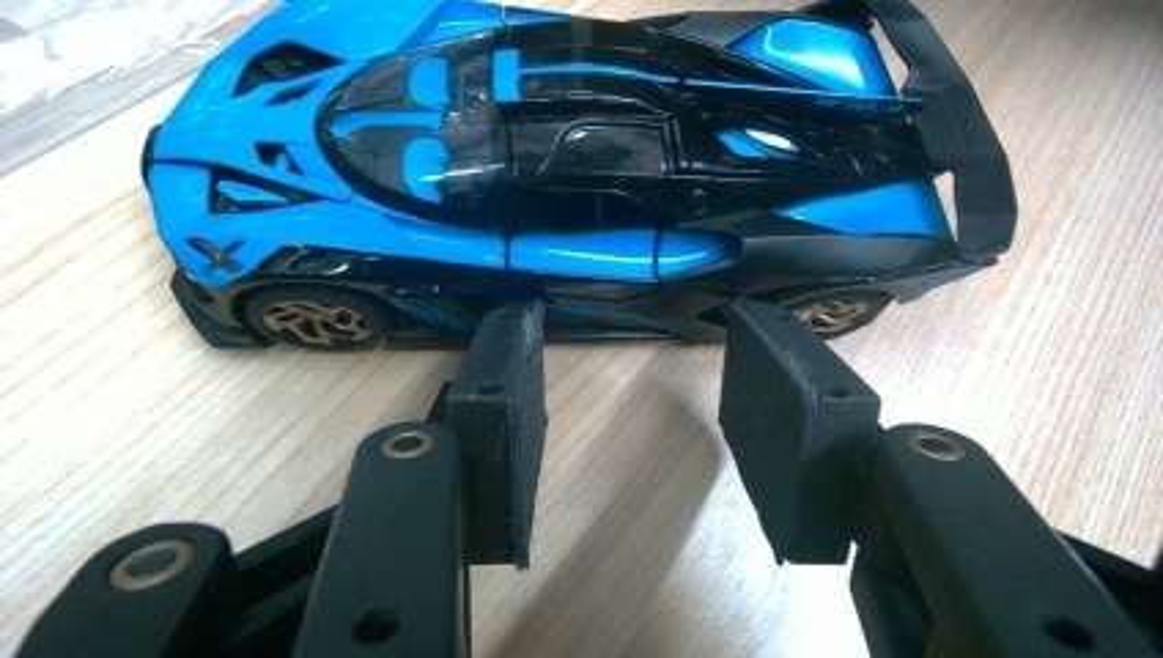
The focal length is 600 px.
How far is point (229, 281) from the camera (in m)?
0.08
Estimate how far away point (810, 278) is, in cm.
9.3
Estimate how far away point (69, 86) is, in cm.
12.7
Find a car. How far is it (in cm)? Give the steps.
Pixel: (426, 160)
Edges: (144, 175), (1008, 175)
Span in the image = 1008 − 144 = 864 px
Physical span ≈ 13.5 cm
Depth = focal length × physical span / span in the image = 600 × 13.5 / 864 = 9.4 cm
